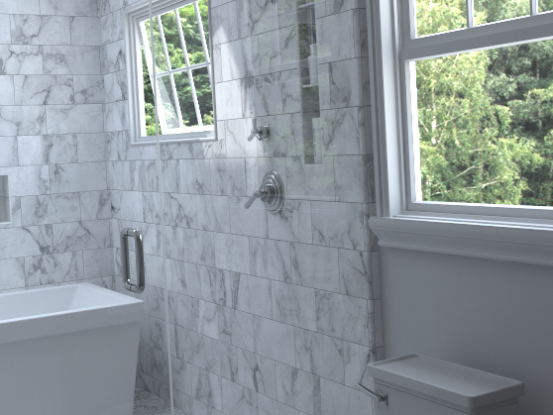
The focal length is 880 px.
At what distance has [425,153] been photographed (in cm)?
1472

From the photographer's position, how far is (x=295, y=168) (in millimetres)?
5884

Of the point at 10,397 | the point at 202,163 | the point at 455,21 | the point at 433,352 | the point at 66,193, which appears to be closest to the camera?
the point at 433,352

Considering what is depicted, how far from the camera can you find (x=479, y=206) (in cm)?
257

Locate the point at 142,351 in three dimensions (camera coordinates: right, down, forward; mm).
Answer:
(-932, 997, 6219)

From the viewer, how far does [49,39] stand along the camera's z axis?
6987 mm

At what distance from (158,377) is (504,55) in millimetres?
10060

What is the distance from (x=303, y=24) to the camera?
21.0 ft

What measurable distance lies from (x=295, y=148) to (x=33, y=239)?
199 centimetres

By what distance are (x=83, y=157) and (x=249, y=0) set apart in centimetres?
174

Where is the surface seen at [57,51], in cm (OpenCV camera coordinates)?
(-173, -124, 698)

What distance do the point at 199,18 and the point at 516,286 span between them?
15.9ft

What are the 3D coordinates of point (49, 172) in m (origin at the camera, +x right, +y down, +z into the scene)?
(-1.68, -0.26, 6.56)

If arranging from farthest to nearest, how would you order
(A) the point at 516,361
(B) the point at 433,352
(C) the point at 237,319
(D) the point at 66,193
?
1. (D) the point at 66,193
2. (C) the point at 237,319
3. (B) the point at 433,352
4. (A) the point at 516,361

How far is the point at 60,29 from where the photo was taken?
23.2 feet

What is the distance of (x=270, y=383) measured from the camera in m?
5.50

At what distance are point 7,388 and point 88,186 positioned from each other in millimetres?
1897

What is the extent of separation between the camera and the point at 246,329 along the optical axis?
562cm

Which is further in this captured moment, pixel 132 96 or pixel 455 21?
pixel 455 21

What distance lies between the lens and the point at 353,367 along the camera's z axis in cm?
544

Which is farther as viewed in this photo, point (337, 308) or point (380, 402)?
point (337, 308)

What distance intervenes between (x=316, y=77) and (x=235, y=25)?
78 cm
